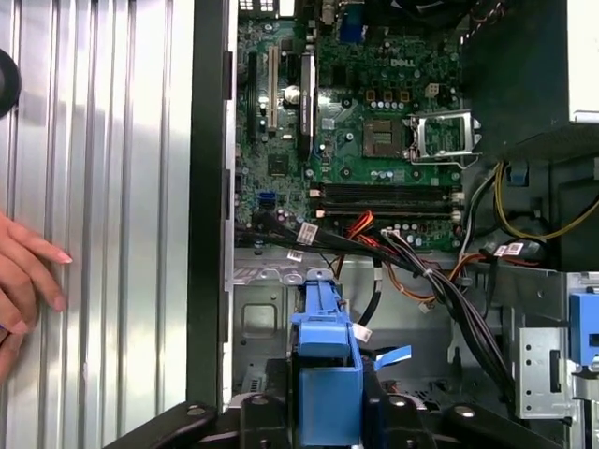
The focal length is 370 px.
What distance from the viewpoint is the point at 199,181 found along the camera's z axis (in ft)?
0.738

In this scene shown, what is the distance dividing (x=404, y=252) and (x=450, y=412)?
0.237 m

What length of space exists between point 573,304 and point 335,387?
0.686ft

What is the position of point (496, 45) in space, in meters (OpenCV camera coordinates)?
(0.187, -0.173, 0.346)

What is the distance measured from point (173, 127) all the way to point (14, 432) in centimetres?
35.6

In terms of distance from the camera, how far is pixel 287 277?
242mm

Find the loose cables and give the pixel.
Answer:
(413, 257)

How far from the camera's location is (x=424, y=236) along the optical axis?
0.391m

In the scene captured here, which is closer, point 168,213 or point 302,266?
point 302,266

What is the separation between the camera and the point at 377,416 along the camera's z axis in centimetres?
10.5

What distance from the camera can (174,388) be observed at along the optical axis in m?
0.386

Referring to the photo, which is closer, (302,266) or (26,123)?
(302,266)

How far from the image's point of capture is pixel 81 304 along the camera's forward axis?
0.388 metres

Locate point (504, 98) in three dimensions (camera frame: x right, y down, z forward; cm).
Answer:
(18.7, -11.8, 33.4)

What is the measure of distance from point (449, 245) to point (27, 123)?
466 mm

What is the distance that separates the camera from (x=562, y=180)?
0.396 meters

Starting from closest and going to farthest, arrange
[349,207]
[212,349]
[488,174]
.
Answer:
[212,349], [349,207], [488,174]

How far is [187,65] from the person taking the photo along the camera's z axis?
1.314 feet
